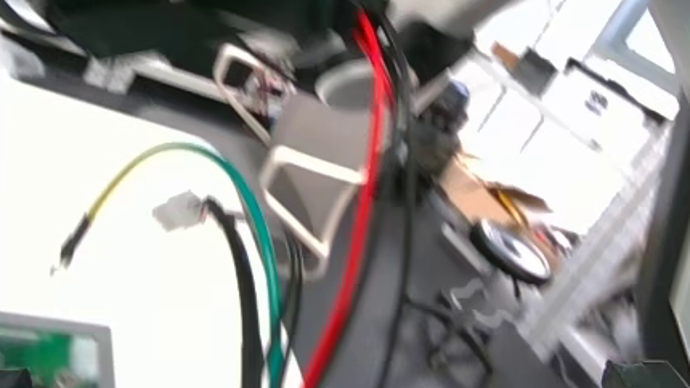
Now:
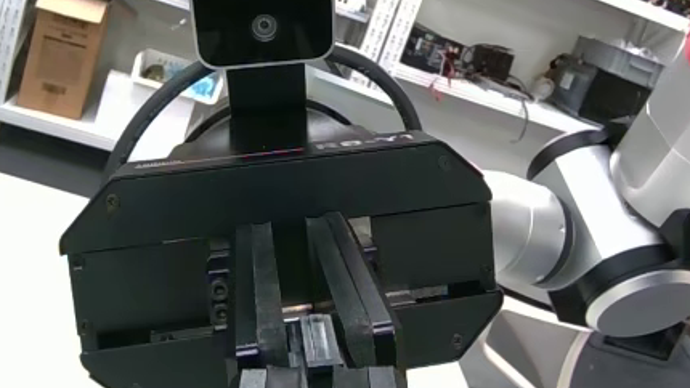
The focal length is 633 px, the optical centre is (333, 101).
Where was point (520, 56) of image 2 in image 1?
out of view
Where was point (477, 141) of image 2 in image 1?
hidden
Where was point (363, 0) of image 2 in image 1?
out of view
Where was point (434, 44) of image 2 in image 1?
out of view
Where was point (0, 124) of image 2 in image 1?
out of view
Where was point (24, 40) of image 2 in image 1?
out of view
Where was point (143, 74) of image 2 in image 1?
out of view
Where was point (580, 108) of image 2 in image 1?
out of view
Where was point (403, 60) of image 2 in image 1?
out of view
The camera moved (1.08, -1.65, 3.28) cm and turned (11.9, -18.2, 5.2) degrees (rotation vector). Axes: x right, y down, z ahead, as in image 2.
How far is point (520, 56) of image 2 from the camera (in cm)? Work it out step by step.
Match in image 1: out of view, so can't triangulate
Estimated depth: about 299.1 cm
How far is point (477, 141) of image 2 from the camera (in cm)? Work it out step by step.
Match in image 1: hidden, so can't triangulate
Estimated depth: about 299.8 cm
